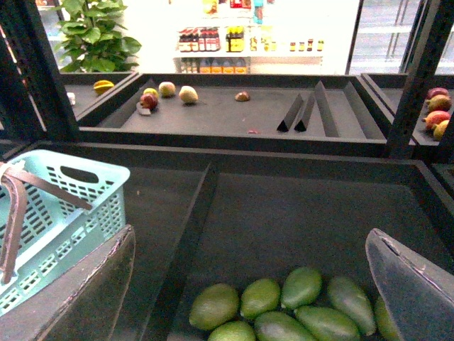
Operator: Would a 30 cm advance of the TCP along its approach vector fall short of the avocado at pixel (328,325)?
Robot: No.
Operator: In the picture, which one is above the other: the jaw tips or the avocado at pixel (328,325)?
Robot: The jaw tips.
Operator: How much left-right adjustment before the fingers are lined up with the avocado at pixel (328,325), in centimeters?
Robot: 15 cm right.
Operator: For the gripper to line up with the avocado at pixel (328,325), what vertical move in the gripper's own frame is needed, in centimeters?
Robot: 35 cm down.
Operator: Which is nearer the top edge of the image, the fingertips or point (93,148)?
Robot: Point (93,148).
